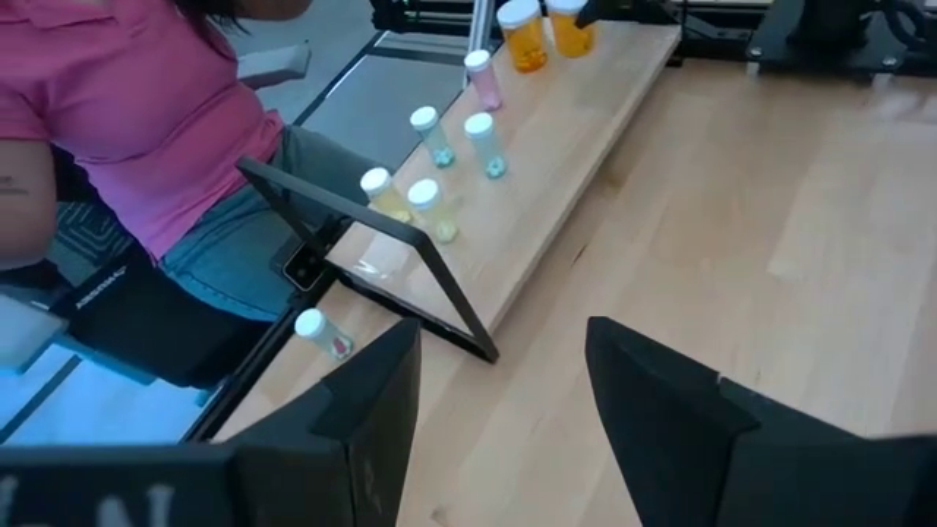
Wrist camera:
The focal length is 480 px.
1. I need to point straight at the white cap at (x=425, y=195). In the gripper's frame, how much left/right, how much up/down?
Left 4.6 cm; down 3.1 cm.
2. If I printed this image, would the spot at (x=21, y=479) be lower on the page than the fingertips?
Yep.
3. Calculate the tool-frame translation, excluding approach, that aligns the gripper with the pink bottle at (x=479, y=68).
Right 0.1 cm; up 7.1 cm.
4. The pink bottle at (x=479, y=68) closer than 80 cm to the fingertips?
Yep.
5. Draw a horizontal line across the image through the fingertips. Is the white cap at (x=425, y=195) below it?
Nope.
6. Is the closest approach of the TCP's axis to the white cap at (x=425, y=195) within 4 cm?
Nope.
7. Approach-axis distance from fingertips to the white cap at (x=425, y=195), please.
~29.1 cm.
